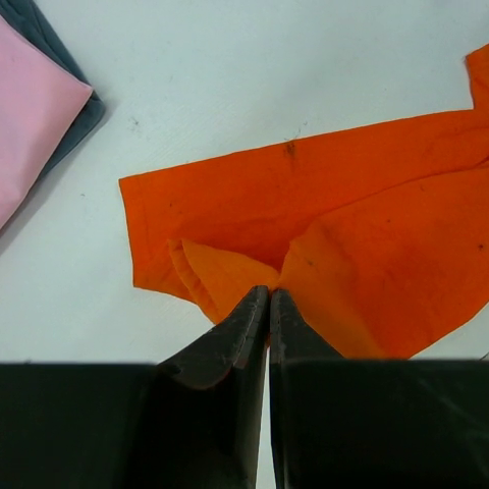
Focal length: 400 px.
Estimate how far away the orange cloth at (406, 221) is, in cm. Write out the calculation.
Actual size ≈ 21.6 cm
Endpoints: (368, 126), (450, 330)
Size in the image = √((450 - 368)² + (330 - 126)²) = 220 px
Depth = focal length × actual size / size in the image = 400 × 21.6 / 220 = 39.3 cm
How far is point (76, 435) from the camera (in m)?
0.031
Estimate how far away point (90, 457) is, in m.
0.030
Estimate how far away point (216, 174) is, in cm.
41.0
